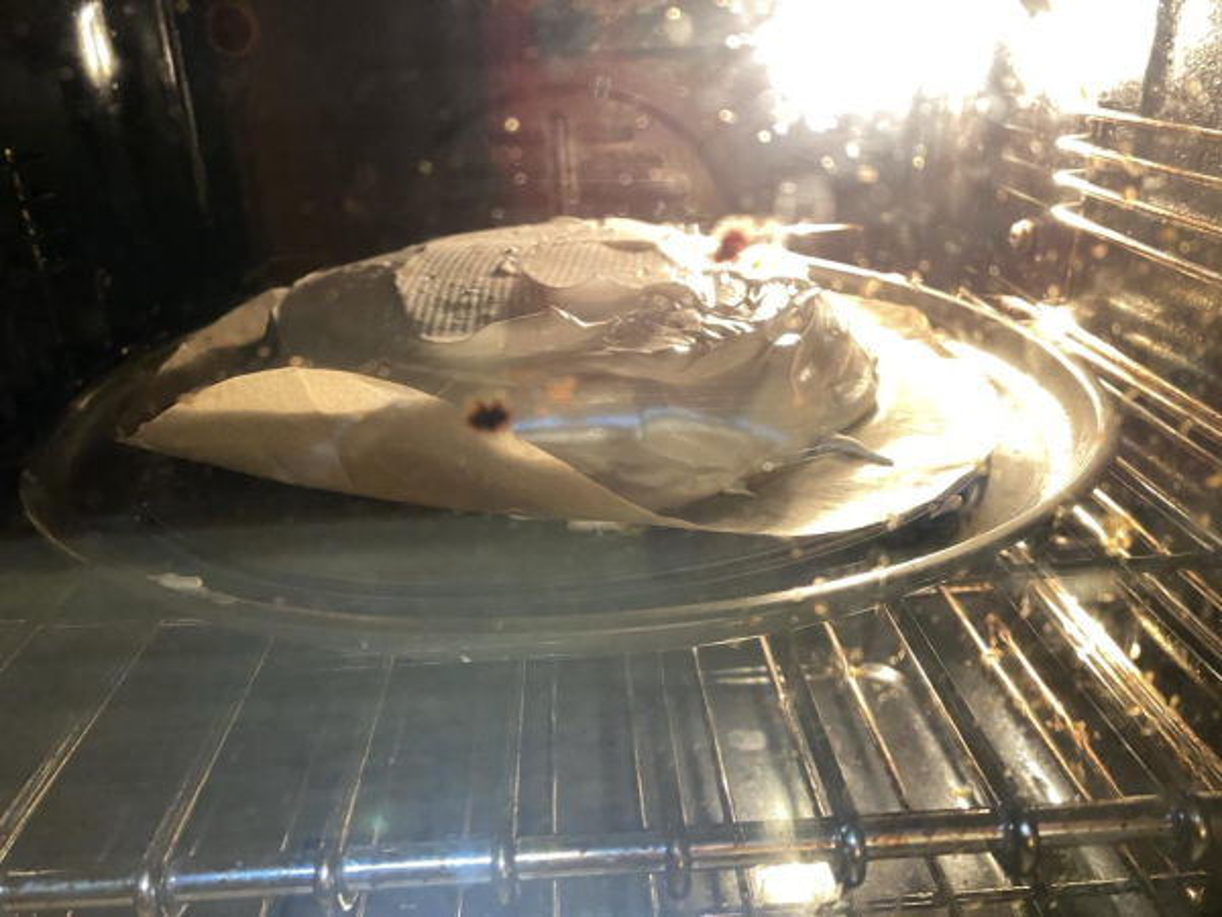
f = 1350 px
Compute the depth of the parchment paper in camera coordinates. Measure in m. Number only. 0.38
